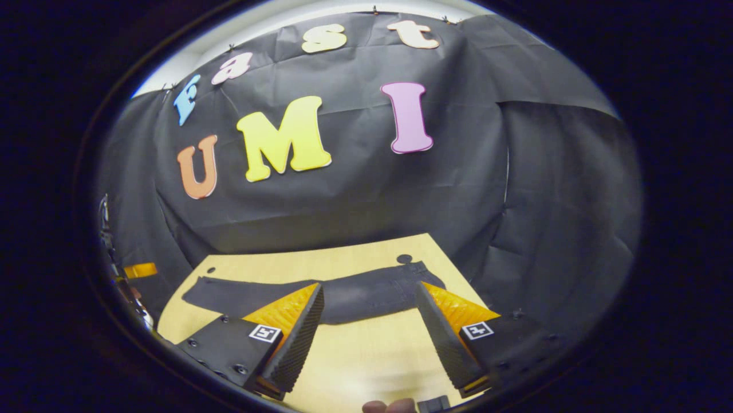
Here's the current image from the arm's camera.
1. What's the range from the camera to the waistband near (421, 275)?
45.9 cm.
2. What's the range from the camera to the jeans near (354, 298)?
41.8 cm.
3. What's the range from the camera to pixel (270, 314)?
8.7 cm.
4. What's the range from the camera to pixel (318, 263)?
61.6 cm.
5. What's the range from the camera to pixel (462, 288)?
39.8 cm.
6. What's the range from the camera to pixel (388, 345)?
28.5 cm.
